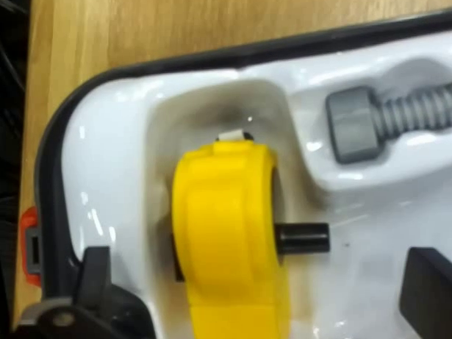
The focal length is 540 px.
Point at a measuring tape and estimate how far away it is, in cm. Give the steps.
Location: (228, 242)
Endpoints: (175, 252), (328, 243)
Apparent size = sqrt((328 - 175)**2 + (252 - 243)**2) = 153 px
True size ~ 4.1 cm
Depth = focal length * true size / apparent size = 540 * 4.1 / 153 = 14.5 cm
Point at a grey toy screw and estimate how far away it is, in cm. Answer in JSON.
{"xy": [445, 109], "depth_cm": 13.1}
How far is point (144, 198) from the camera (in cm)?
15.5
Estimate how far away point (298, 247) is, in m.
0.147
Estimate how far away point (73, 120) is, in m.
0.163
